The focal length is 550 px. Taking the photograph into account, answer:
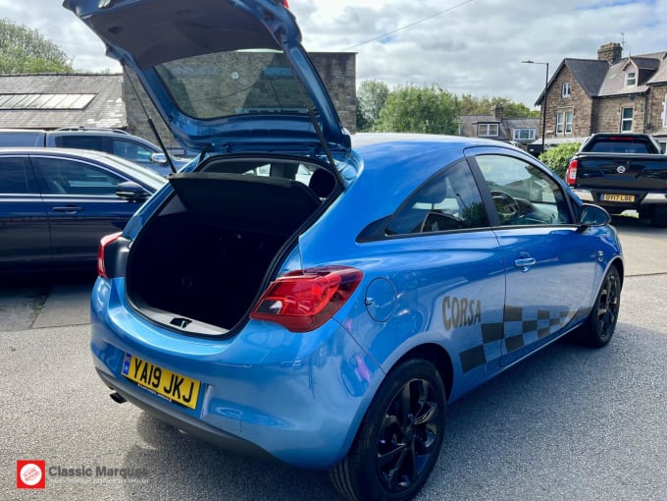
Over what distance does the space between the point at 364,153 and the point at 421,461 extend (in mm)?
1441

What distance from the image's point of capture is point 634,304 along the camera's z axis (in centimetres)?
569

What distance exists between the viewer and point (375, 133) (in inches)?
128

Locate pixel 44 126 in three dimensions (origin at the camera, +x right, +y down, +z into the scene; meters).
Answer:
(-13.26, -5.69, 25.23)

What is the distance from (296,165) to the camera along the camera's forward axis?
2.87m

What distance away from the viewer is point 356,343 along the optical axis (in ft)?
6.89

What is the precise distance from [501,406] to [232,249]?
191cm

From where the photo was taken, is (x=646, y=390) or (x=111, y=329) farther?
(x=646, y=390)

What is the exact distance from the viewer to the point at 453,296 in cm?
257

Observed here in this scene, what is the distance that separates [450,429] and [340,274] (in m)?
1.48

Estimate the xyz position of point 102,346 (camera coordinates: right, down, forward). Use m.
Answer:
(-1.12, 0.46, 2.67)

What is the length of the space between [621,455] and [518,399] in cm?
72

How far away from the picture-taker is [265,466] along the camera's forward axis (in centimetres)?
271

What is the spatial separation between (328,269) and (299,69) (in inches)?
31.7

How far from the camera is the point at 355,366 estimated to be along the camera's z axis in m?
2.10

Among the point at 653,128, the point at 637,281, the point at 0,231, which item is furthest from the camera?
the point at 653,128

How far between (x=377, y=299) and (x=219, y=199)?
122 centimetres

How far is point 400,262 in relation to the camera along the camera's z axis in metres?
2.35

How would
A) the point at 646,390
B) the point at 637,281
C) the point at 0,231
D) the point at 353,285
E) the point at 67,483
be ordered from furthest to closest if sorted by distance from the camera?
the point at 637,281
the point at 0,231
the point at 646,390
the point at 67,483
the point at 353,285

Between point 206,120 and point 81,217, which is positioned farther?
point 81,217

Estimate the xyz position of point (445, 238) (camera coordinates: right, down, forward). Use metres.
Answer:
(0.55, -0.06, 2.68)

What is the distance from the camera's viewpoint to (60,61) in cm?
6712
